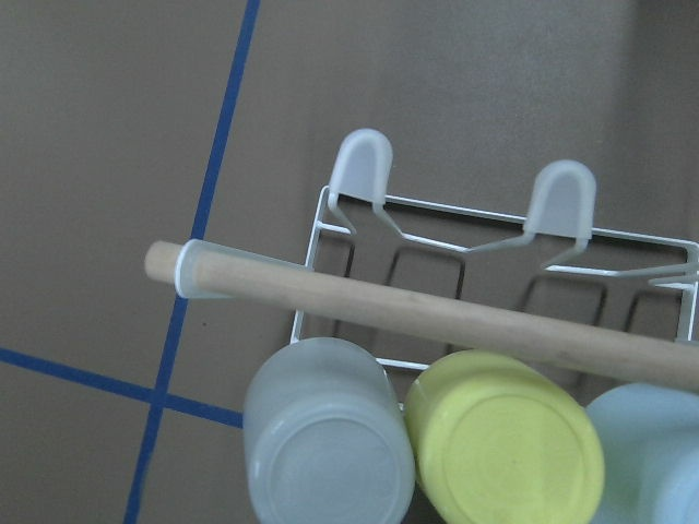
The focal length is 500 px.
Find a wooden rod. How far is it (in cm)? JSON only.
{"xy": [619, 355], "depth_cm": 14.2}
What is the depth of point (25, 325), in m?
0.372
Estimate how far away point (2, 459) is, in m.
0.365
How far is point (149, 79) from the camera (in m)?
0.372
